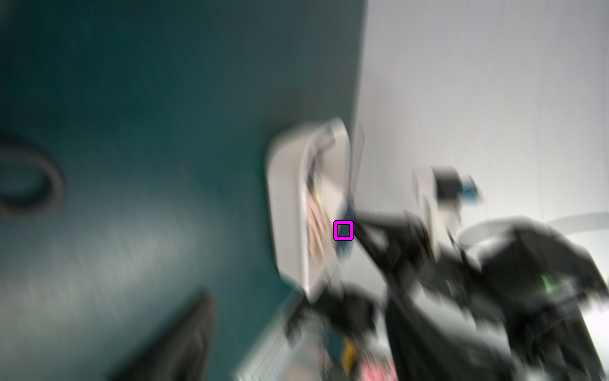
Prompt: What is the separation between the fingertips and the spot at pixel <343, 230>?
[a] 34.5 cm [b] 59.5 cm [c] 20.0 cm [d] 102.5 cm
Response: [c]

